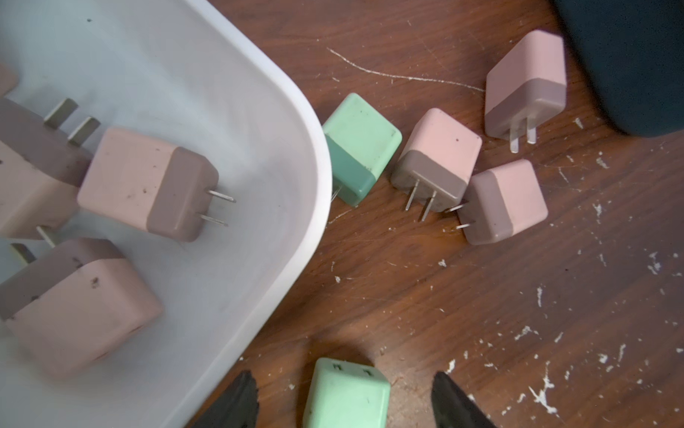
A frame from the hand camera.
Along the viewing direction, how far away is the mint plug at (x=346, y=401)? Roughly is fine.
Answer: About 12 centimeters.
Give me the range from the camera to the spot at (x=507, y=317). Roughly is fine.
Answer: About 17 centimeters.
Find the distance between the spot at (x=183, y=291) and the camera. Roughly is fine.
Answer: About 13 centimeters.
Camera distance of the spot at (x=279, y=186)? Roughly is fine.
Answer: About 15 centimeters.
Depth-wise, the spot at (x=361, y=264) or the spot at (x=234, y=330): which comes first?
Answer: The spot at (x=234, y=330).
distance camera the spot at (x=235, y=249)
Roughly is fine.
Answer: About 14 centimeters.
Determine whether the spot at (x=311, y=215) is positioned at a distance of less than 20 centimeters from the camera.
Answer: Yes.
